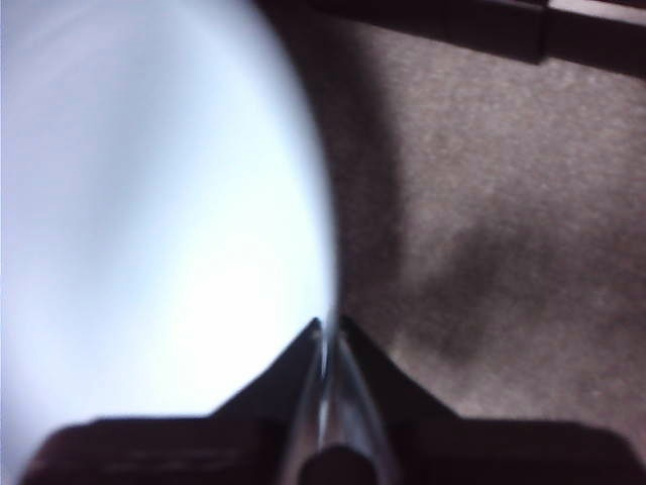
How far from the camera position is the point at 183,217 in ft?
0.535

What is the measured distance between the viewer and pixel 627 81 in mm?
110

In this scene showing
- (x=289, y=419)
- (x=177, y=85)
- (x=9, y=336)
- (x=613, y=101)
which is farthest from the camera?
(x=9, y=336)

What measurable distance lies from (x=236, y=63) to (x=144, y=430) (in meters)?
0.135

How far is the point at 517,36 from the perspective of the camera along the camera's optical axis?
0.113 m

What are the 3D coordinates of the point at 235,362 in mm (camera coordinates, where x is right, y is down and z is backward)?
(-33, 42, -157)

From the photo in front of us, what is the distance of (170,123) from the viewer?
0.540 ft

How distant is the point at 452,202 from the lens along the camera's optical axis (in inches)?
5.16

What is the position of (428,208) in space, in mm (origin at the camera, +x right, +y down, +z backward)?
(29, -10, -135)

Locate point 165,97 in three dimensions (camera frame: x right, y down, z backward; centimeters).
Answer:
(-6.0, -5.2, -16.5)

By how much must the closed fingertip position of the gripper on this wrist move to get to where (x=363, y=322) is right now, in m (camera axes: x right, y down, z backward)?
(0.011, 0.000, -0.012)

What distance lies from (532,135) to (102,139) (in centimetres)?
15.0

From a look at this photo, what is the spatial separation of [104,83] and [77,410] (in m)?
0.127

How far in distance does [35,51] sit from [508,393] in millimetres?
207

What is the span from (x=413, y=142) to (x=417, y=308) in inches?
1.96

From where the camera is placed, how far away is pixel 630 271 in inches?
4.38

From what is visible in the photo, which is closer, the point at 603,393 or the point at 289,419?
the point at 289,419

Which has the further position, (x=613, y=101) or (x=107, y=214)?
(x=107, y=214)

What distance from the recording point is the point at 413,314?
0.452 ft

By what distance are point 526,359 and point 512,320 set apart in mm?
11

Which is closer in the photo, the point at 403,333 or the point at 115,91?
the point at 403,333

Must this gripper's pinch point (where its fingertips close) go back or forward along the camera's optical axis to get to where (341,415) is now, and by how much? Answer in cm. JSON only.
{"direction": "back", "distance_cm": 1.9}

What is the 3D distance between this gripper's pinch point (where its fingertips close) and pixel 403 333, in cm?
2.3

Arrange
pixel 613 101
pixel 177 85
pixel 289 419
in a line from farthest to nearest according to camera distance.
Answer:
pixel 177 85 > pixel 613 101 > pixel 289 419

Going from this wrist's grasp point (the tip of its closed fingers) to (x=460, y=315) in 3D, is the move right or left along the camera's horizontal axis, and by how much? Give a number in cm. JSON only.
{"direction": "right", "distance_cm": 3.7}

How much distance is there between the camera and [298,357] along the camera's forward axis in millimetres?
103

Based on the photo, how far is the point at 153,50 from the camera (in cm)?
16.6
